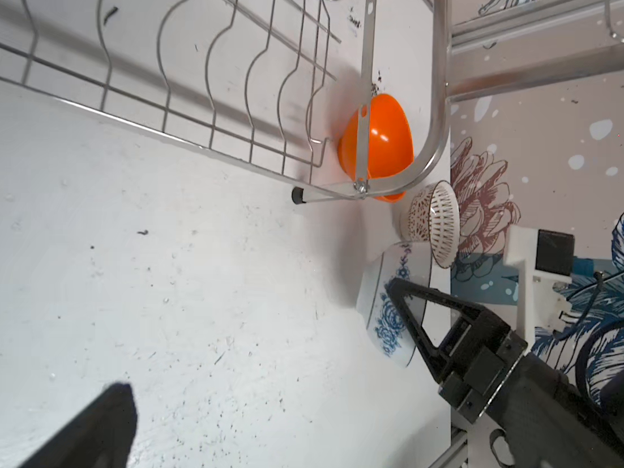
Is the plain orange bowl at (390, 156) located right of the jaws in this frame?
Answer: yep
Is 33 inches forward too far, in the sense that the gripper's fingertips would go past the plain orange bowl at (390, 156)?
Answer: yep
